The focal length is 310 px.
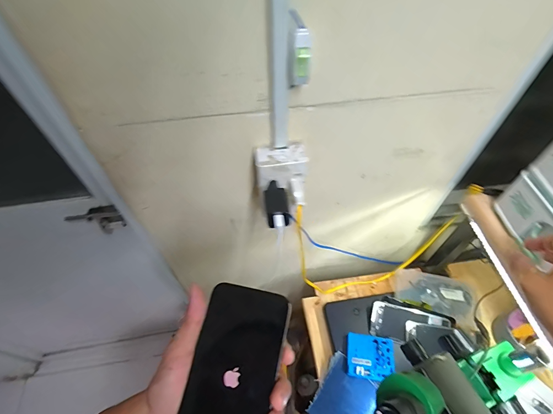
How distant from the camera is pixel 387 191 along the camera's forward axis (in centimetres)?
56.7

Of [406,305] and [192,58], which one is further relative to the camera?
[406,305]

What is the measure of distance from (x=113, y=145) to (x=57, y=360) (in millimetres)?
1187

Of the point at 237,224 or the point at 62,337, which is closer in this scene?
the point at 237,224

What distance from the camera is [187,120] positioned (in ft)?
1.251

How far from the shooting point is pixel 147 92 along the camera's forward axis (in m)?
0.342

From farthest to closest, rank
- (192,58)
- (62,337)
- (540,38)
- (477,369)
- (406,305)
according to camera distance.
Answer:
(62,337) > (406,305) > (477,369) > (540,38) > (192,58)

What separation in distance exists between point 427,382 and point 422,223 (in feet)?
1.315

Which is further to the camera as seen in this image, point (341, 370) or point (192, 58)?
point (341, 370)

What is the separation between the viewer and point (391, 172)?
524mm

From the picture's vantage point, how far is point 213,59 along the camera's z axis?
1.076 feet

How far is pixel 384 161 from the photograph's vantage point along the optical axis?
50.7 centimetres

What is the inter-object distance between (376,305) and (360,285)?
77 millimetres

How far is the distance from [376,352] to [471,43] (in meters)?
0.546

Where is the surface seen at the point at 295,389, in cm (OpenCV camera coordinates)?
(5.5, 52.2, 89.9)

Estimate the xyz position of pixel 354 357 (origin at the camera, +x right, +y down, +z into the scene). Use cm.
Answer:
(15.4, 29.5, 61.9)

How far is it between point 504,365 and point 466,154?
1.070 feet

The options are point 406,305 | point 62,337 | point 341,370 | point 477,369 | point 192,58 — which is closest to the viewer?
point 192,58

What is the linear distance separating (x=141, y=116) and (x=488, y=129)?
49.1cm

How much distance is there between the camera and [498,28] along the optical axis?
0.361 meters

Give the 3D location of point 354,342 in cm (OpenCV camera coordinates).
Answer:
(15.7, 27.5, 63.7)

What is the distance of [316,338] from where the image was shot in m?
0.675

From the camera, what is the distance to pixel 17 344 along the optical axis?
1.018 meters
